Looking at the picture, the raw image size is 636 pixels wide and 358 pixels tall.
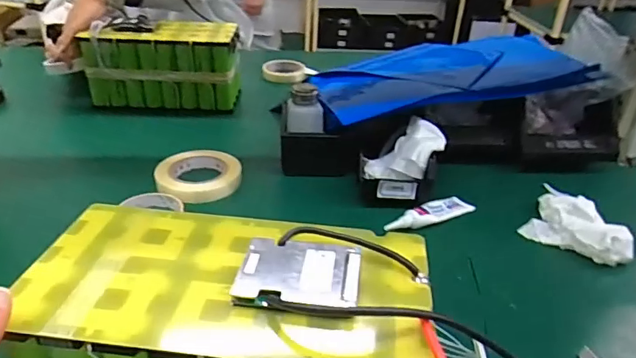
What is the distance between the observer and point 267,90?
1095mm

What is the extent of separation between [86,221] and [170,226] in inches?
2.63

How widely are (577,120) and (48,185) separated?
0.829 m

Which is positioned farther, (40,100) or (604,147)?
(40,100)

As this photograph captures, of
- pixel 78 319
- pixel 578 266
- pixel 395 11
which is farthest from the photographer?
pixel 395 11

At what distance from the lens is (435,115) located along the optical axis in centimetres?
82.5

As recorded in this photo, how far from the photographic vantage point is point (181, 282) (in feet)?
1.071

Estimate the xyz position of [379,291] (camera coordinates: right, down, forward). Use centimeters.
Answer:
(4.2, 7.7, 32.7)

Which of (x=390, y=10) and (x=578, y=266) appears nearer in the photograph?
(x=578, y=266)

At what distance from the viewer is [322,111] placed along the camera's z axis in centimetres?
69.6

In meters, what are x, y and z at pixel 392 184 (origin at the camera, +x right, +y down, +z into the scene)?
(0.099, 0.008, 0.635)

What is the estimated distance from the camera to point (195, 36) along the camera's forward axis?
86.3 centimetres

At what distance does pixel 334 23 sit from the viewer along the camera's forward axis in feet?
9.048

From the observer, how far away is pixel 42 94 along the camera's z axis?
3.566 ft

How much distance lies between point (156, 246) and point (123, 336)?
0.085 meters

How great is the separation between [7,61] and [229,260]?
1.046 m

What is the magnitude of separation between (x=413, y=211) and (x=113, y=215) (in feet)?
1.211

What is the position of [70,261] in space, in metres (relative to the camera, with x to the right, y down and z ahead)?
(-0.176, 0.059, 0.340)

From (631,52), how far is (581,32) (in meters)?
0.098

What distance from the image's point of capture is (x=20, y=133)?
1.090 meters

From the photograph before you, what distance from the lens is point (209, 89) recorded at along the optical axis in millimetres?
888

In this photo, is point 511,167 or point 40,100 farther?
point 40,100

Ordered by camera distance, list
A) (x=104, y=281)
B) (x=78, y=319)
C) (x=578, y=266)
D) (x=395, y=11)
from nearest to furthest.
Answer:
(x=78, y=319) < (x=104, y=281) < (x=578, y=266) < (x=395, y=11)
